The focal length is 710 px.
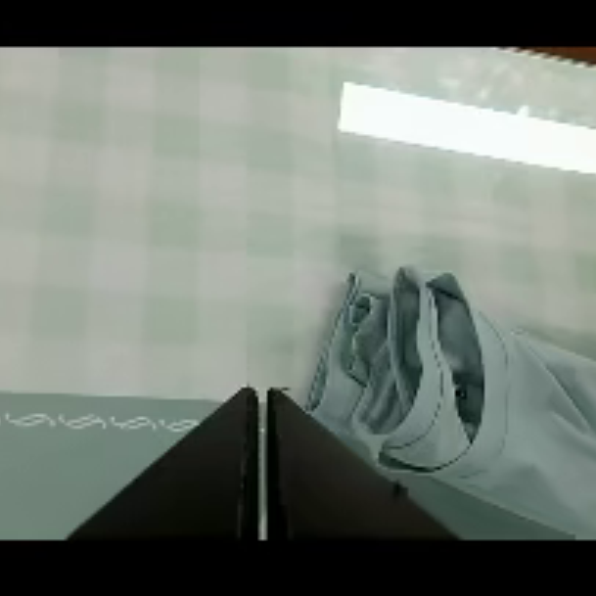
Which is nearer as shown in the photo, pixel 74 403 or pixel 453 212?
pixel 74 403

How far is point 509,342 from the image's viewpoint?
23.73 inches

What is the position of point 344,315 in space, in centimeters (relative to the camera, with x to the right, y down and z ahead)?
(3.7, 1.4, 55.9)

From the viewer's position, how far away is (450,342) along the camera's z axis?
0.563 m

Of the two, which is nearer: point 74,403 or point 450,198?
point 74,403

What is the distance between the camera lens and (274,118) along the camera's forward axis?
598 millimetres

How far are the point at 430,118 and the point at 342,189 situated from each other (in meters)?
0.123

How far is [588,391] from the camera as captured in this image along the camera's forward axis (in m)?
0.613

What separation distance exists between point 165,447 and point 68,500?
0.072m

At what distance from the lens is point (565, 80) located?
2.359 feet

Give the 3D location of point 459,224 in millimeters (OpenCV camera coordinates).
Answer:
(141, -64, 623)

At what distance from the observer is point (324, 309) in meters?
0.558

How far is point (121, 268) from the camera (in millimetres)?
516

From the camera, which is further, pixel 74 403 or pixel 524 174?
pixel 524 174

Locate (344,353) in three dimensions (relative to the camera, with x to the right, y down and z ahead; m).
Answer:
(0.036, 0.043, 0.550)

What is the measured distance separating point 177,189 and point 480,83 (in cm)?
32.2

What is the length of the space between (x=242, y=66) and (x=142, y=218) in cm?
17.1

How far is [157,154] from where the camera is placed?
0.553 meters

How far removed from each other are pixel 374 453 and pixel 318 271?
0.148m

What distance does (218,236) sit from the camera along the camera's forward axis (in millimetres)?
549

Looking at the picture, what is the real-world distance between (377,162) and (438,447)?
246 mm
